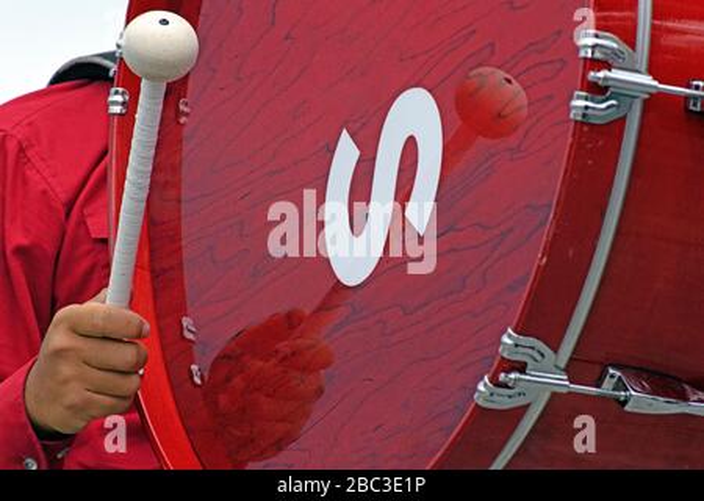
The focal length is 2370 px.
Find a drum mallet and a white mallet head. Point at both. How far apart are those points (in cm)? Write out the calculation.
Drum mallet: at (157, 68), depth ~ 189.2 cm
White mallet head: at (160, 46), depth ~ 188.7 cm
Offset across the image ~ 1.7 cm
Depth offset = 189.2 - 188.7 = 0.5 cm
Total distance = sqrt(offset across the image**2 + depth offset**2) = sqrt(1.7**2 + 0.5**2) = 1.8 cm
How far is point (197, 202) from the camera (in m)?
2.34
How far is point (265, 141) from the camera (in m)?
2.29
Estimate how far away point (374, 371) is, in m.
2.14
